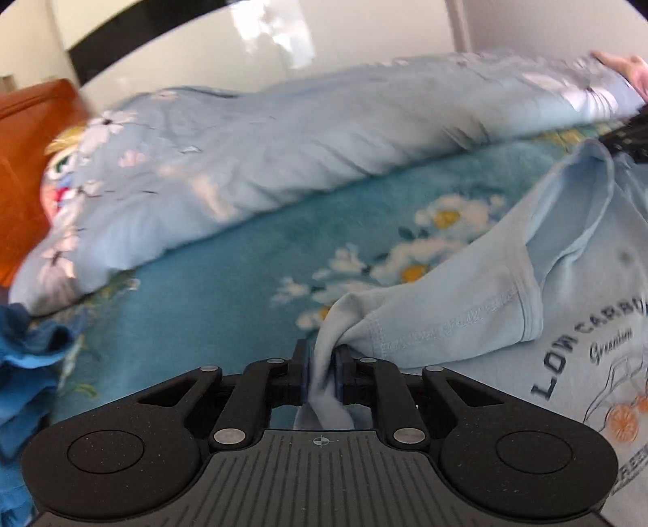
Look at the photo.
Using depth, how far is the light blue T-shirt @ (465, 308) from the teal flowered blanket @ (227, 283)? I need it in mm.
The distance is about 215 millimeters.
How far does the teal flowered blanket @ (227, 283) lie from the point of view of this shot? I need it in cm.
Close to 27.9 centimeters.
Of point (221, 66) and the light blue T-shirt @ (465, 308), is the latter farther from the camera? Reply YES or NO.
NO
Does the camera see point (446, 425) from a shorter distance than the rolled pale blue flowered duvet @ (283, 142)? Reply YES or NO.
YES
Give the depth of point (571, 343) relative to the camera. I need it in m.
It's 0.127 meters away.
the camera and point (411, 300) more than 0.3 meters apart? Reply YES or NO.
NO
